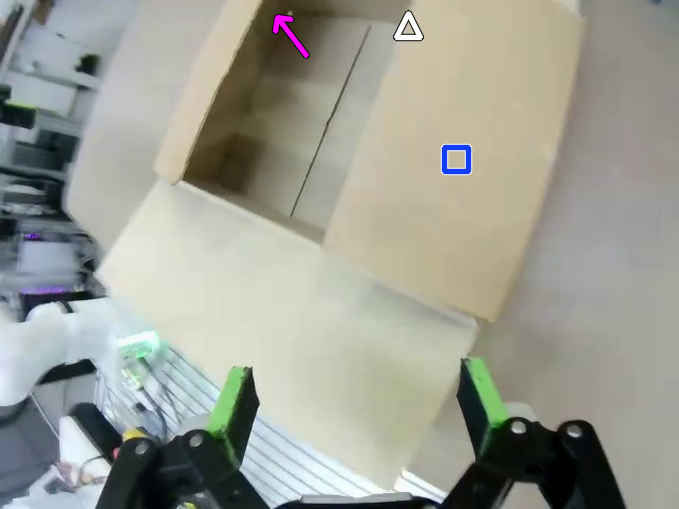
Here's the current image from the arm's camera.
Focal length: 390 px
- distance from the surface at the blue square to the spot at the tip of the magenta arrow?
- 32.8 centimetres
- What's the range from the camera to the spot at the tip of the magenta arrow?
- 40.0 centimetres
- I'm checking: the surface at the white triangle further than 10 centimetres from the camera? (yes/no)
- yes
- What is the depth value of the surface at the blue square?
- 22.8 centimetres
